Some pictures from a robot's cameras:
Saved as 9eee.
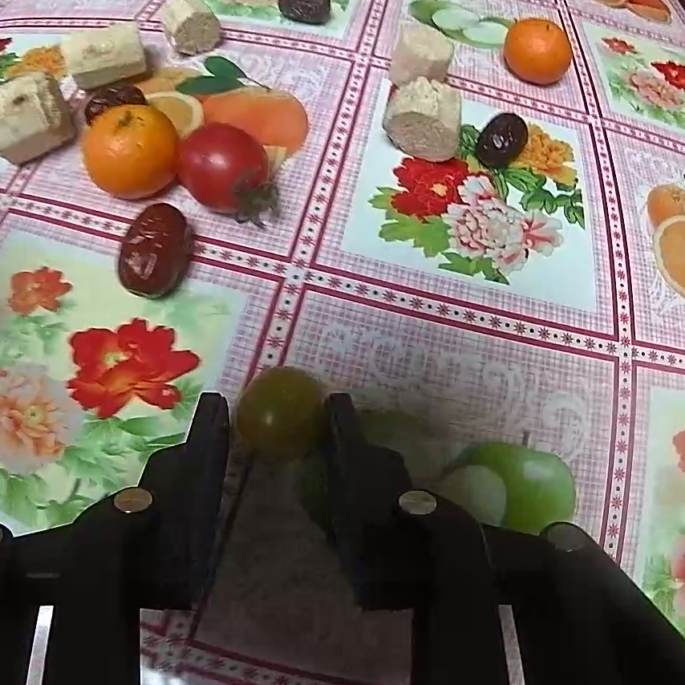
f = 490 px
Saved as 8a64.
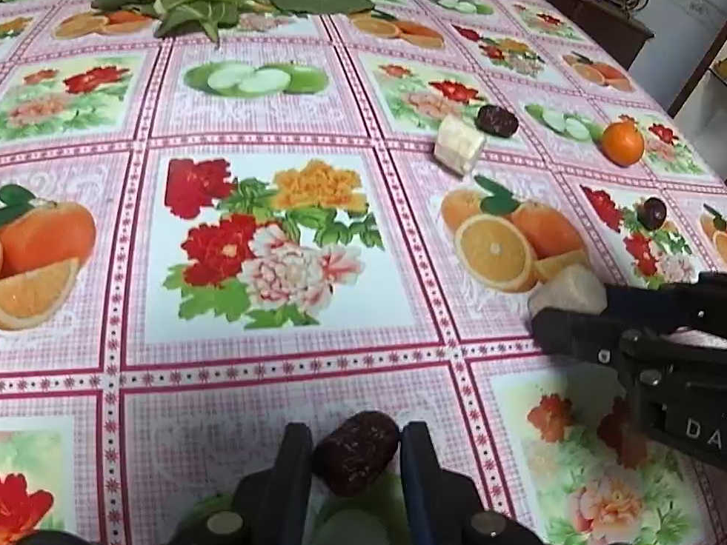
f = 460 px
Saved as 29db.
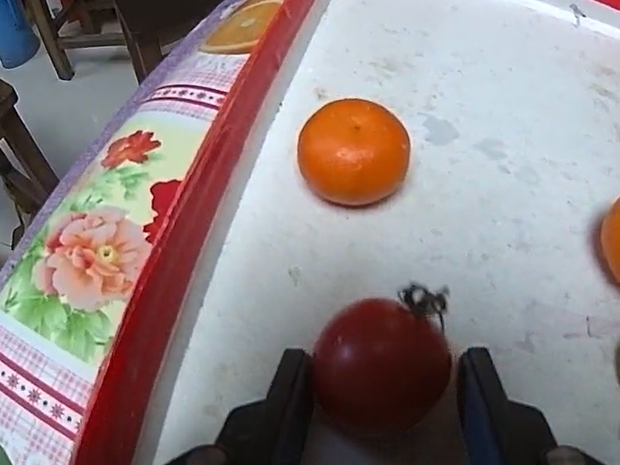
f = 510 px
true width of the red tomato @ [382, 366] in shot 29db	30 millimeters
